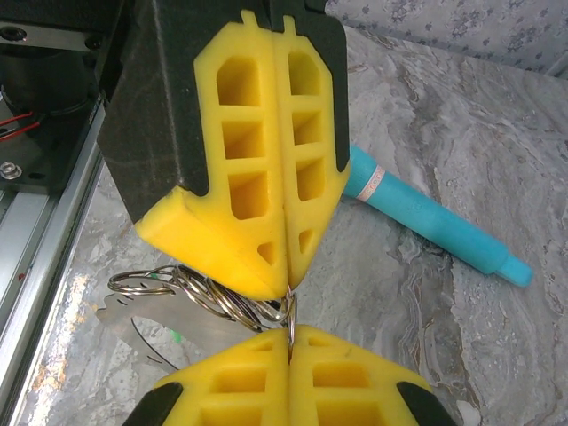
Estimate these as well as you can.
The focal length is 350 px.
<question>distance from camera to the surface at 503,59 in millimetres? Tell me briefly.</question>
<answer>Estimated at 637 millimeters.</answer>
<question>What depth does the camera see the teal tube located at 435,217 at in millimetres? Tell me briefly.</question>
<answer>Somewhere near 308 millimeters.</answer>
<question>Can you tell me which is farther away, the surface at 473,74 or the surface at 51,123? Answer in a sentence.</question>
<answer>The surface at 473,74 sits farther back.</answer>
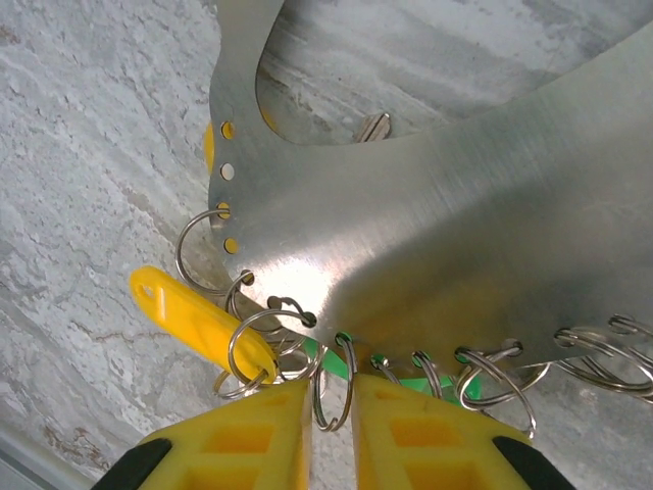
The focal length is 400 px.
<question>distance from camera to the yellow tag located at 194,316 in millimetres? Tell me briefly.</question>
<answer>Estimated at 106 millimeters.</answer>
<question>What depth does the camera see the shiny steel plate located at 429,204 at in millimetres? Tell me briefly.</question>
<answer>Somewhere near 84 millimeters.</answer>
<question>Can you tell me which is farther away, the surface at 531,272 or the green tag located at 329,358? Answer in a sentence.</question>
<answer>The green tag located at 329,358 sits farther back.</answer>
